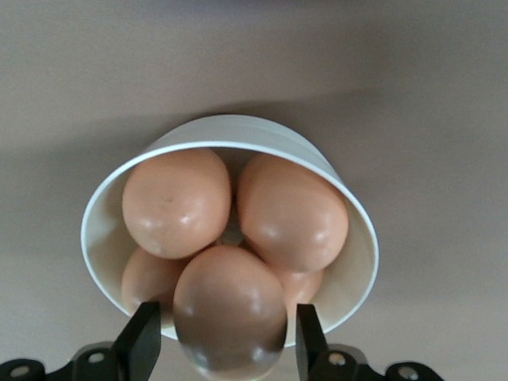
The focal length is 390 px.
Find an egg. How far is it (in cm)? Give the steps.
Pixel: (177, 193)
Opposite edges: (122, 211), (230, 198)
Span in the image = sqrt((230 - 122)^2 + (211 - 198)^2) = 109 px
True span: about 4.0 cm
Depth = focal length * true span / span in the image = 390 * 4.0 / 109 = 14.3 cm
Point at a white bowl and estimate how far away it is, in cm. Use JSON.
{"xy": [237, 136], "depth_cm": 13.5}
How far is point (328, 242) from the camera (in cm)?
13.8
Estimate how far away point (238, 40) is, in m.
0.151
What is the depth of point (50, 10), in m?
0.148
